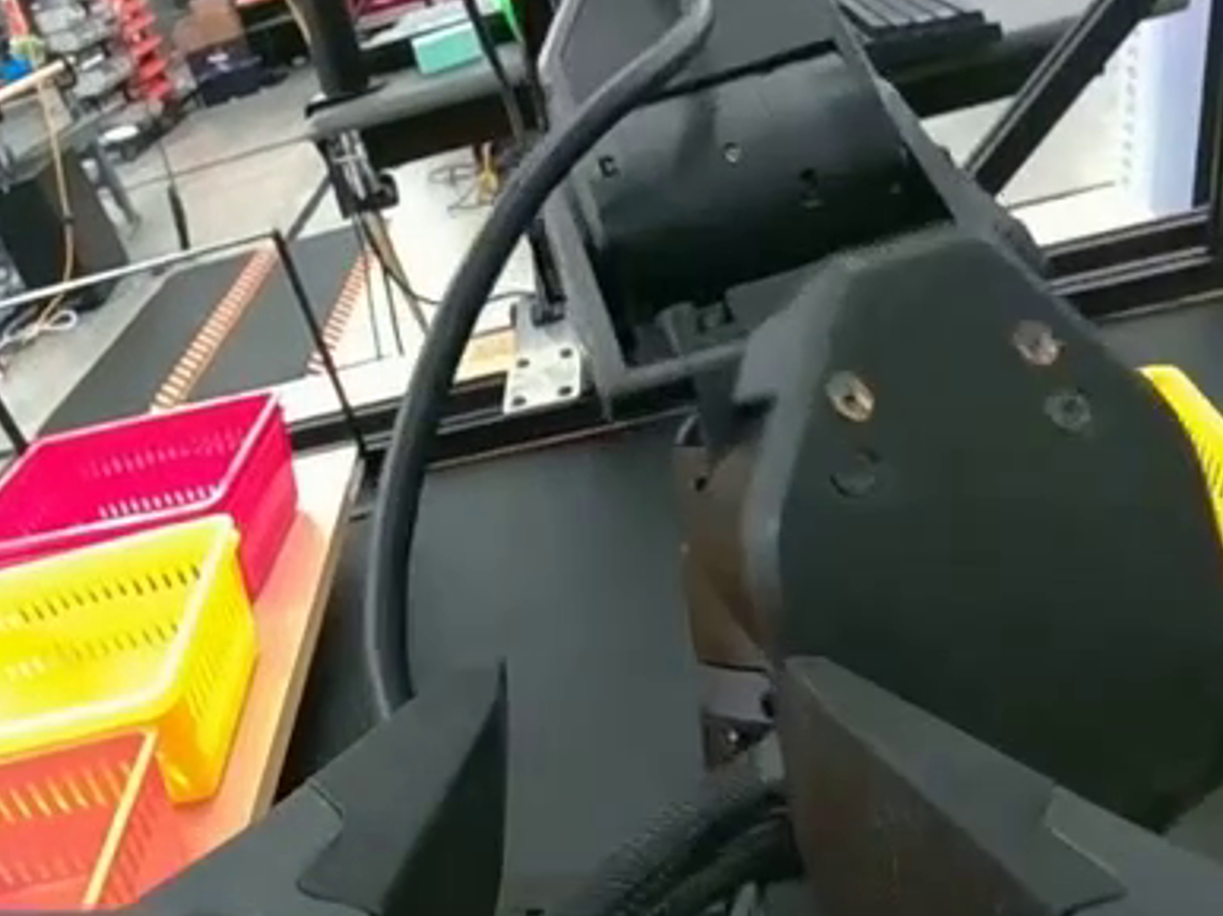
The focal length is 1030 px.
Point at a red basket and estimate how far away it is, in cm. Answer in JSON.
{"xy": [112, 480], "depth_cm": 57.7}
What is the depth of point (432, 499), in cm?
62.3
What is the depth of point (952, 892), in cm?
7.0
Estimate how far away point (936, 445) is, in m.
0.130
